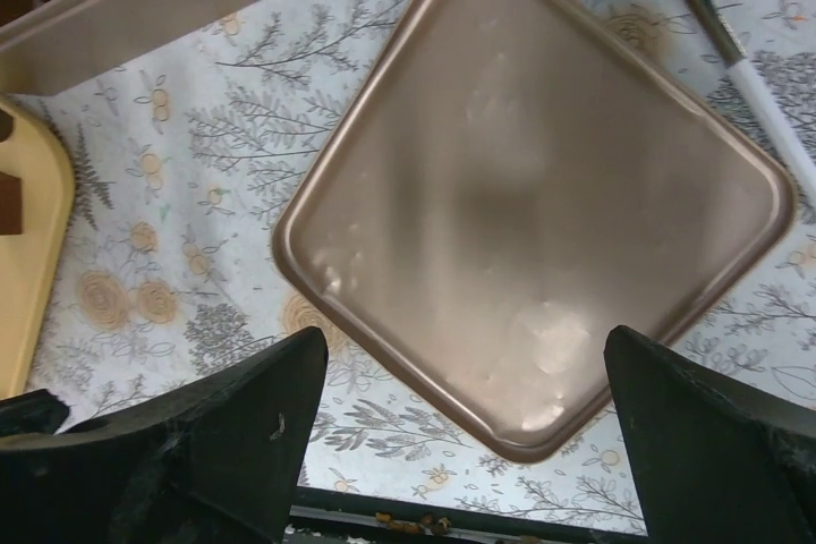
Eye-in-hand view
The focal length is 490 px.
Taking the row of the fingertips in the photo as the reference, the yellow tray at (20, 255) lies above it.
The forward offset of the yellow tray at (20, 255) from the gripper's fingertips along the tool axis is 12.5 cm.
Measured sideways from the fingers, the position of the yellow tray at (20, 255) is 28.2 cm to the left.
